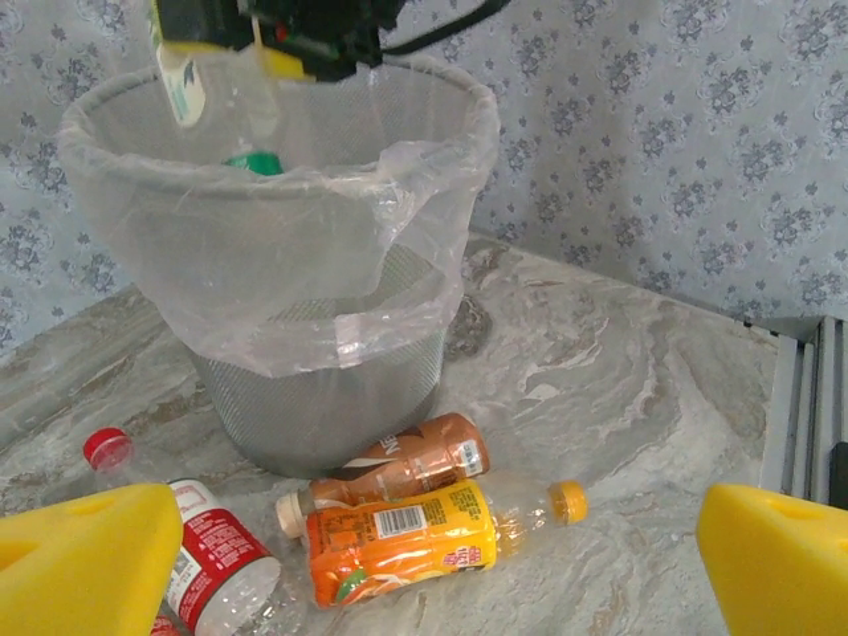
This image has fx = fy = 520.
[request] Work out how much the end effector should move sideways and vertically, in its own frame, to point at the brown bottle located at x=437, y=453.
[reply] right by 0.1 inches and down by 7.5 inches
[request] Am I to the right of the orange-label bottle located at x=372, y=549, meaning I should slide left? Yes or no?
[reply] yes
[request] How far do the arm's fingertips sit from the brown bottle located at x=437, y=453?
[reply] about 12.1 inches
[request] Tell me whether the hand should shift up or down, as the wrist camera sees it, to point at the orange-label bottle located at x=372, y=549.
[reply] down
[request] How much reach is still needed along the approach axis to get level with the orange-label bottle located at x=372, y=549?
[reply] about 6.7 inches
